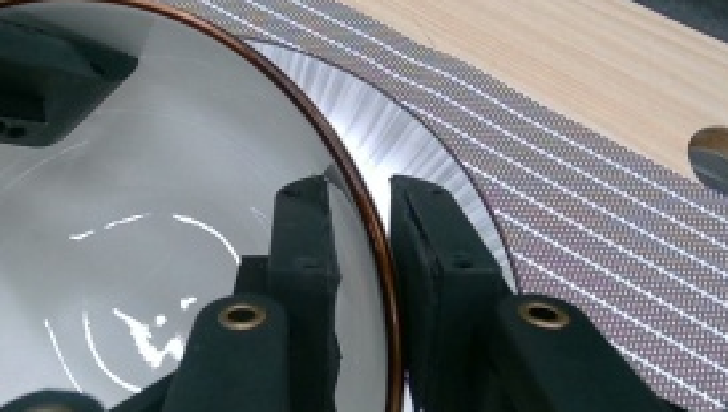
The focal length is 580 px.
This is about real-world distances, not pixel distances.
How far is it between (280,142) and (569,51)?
21.7 centimetres

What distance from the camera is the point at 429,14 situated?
0.896 ft

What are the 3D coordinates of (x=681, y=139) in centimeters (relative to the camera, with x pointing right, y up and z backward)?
(13.5, 2.9, -26.1)

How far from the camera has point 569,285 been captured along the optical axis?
8.22 inches

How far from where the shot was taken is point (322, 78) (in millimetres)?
198

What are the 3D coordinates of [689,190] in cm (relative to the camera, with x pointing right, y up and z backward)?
(13.0, 0.7, -24.5)

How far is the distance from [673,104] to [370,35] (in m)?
0.141

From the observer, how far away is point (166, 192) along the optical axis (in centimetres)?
12.7

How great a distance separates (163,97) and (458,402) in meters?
0.073

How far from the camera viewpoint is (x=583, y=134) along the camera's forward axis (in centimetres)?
25.0

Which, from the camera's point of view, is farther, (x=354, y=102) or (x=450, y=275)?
(x=354, y=102)

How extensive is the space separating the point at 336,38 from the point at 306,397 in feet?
0.675

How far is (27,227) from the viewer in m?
0.124

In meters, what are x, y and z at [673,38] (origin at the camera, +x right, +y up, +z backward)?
(0.154, 0.084, -0.301)

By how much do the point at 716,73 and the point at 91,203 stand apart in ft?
0.955

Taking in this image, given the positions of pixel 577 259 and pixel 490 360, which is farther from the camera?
pixel 577 259

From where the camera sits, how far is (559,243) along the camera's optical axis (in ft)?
0.713

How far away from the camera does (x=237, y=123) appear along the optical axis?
10.7cm

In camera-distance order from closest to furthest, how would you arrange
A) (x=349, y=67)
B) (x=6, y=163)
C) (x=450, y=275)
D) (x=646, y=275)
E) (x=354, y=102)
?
(x=450, y=275) < (x=6, y=163) < (x=354, y=102) < (x=646, y=275) < (x=349, y=67)

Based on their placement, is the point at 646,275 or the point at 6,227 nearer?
the point at 6,227

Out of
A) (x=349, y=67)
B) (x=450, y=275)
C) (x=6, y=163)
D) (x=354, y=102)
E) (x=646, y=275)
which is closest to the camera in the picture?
(x=450, y=275)

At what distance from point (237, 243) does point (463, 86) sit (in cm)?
15.0

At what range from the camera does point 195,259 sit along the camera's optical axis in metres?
0.135
